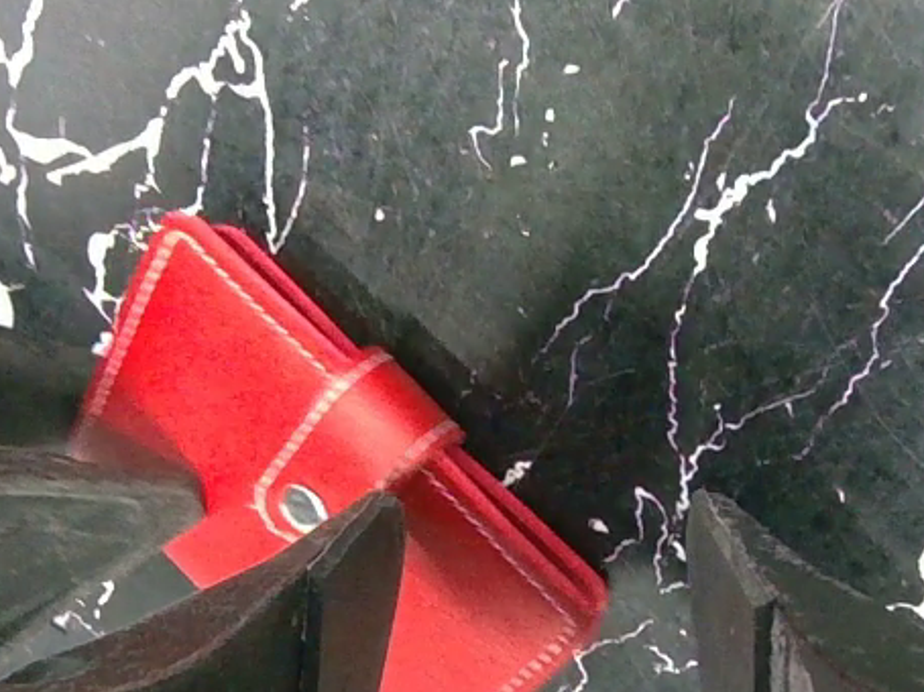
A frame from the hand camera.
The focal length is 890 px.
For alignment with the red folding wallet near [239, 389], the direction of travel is left.
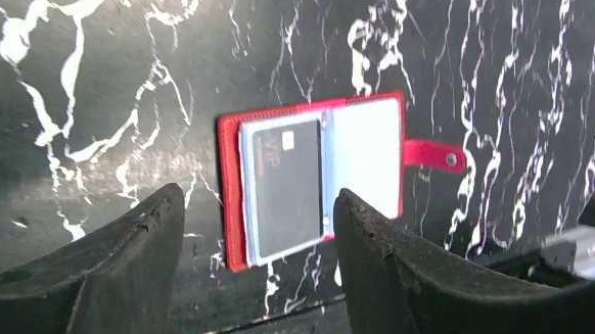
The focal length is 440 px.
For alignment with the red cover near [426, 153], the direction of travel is right.
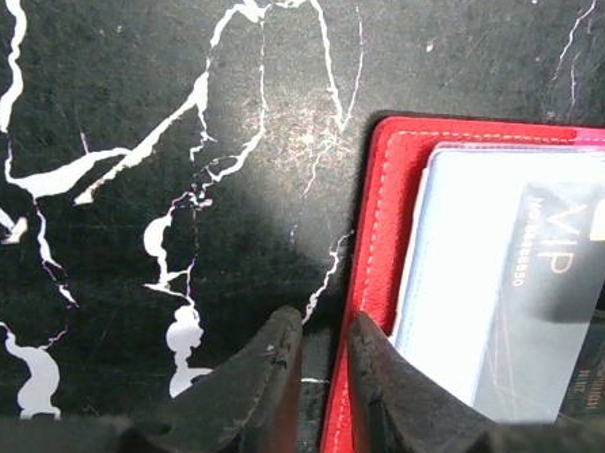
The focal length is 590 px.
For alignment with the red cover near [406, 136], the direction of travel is right.
